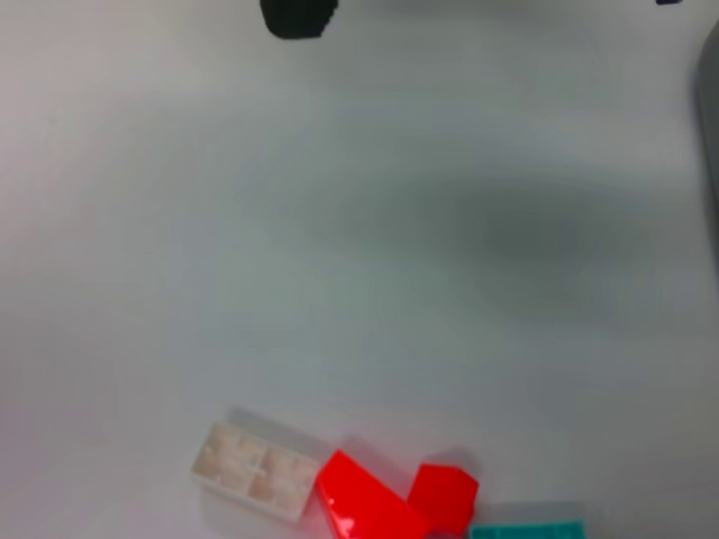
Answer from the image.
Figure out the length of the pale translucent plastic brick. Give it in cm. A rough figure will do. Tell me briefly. Probably 3 cm.
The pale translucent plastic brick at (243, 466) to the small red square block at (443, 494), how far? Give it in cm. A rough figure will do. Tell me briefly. That's roughly 5 cm.
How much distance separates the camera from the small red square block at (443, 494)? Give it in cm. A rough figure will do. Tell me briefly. About 18 cm from the camera.
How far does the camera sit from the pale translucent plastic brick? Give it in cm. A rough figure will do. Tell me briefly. Somewhere near 18 cm.
